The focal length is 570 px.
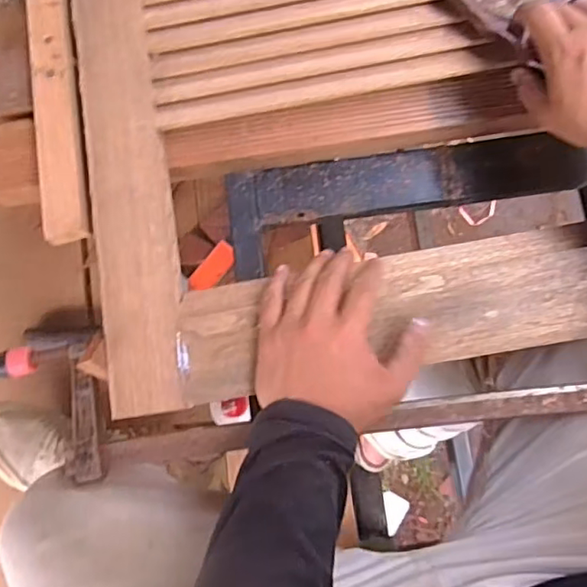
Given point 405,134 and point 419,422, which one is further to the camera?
point 405,134

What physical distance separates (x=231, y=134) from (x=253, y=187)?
2.36 inches

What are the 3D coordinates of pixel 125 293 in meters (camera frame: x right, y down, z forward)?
(-0.139, -0.002, 0.479)

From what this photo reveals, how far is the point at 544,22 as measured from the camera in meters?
0.42

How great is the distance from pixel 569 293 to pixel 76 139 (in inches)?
17.16

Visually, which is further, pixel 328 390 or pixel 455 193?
pixel 455 193

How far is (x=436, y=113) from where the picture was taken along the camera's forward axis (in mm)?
514

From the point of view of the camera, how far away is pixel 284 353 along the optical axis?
42.6 cm

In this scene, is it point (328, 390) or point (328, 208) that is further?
point (328, 208)

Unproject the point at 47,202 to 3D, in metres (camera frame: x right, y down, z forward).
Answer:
(-0.214, -0.081, 0.495)

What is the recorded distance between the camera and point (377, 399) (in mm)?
421

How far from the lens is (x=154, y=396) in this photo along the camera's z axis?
18.44 inches

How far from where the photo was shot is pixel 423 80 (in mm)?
494

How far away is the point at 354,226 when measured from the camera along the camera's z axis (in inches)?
65.30

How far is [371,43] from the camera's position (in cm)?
49.3

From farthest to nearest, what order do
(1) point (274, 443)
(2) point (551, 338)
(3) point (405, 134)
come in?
(3) point (405, 134) > (2) point (551, 338) > (1) point (274, 443)

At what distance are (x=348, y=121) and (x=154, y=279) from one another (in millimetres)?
224

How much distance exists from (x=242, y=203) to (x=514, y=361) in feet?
0.96

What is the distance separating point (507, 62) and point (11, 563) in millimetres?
568

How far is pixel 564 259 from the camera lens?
0.46 metres

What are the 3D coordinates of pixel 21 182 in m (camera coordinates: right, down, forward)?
(-0.263, -0.110, 0.549)

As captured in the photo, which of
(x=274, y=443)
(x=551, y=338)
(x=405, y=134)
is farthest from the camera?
(x=405, y=134)

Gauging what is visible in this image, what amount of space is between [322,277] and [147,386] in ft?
0.54
